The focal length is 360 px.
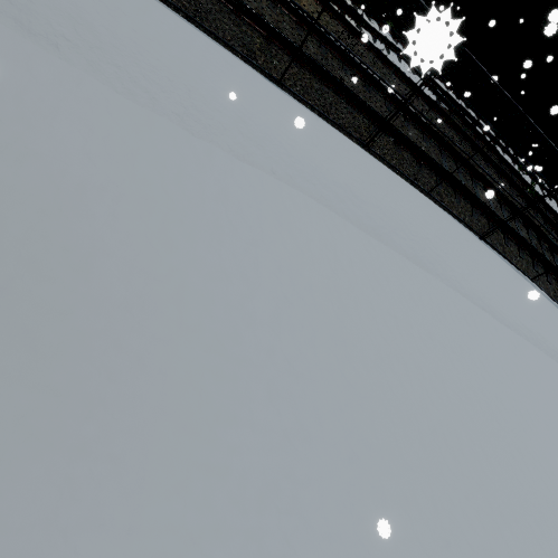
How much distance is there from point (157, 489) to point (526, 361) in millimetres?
6150

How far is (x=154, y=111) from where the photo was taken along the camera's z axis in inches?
168

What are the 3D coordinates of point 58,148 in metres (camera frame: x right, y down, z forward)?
(-1.69, -0.99, 2.88)

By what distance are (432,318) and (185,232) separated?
3.45 metres

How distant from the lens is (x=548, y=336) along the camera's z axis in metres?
7.66

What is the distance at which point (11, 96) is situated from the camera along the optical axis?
9.52ft

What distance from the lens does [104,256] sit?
101 inches

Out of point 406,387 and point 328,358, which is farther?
point 406,387

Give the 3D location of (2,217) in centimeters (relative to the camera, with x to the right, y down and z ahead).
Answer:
(-174, -38, 234)

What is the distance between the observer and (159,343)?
243cm

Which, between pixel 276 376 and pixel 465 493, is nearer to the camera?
pixel 276 376

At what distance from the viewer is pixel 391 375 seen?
362 cm

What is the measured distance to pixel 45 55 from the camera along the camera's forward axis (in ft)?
11.0

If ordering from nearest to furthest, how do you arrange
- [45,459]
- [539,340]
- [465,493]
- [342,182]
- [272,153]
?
[45,459]
[465,493]
[272,153]
[342,182]
[539,340]

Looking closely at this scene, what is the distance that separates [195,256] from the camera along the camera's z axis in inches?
120

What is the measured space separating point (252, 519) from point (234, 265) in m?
1.97

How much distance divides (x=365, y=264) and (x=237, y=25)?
4.79 meters

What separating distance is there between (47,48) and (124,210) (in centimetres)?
227

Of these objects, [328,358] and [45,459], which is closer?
[45,459]

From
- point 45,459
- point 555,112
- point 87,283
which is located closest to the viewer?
point 45,459

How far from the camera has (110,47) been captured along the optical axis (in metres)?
4.23

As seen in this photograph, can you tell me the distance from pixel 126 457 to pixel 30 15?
4.42 meters

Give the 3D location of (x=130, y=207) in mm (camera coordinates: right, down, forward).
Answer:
(-1189, -561, 2948)
